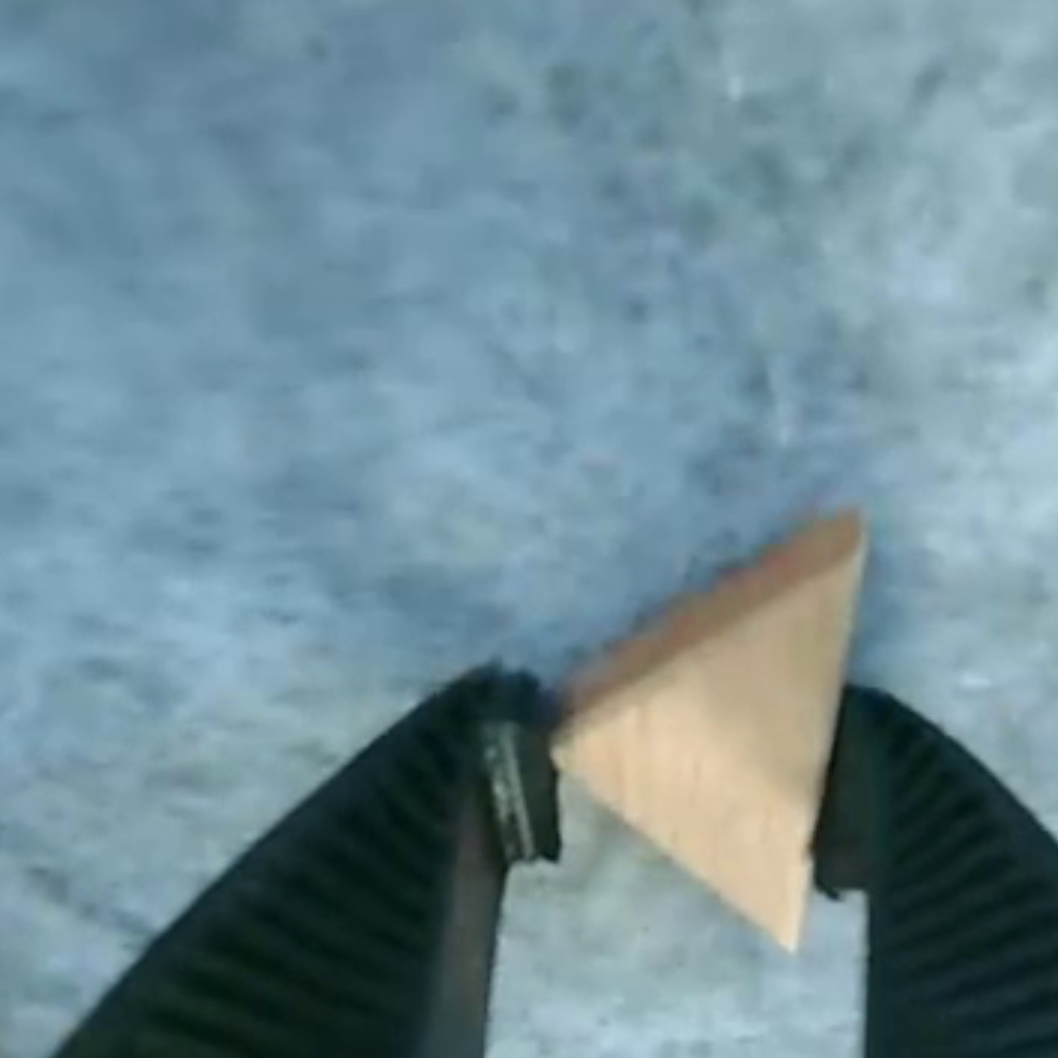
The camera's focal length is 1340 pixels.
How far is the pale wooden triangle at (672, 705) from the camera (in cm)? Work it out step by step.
Actual size ≈ 2.1 cm
Endpoints: (567, 688), (833, 732)
Apparent size = √((833 − 567)² + (732 − 688)²) = 270 px
Depth = focal length × actual size / apparent size = 1340 × 2.1 / 270 = 10.4 cm
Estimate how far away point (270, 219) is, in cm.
8.9
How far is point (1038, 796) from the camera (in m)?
0.118
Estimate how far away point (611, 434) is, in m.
0.098
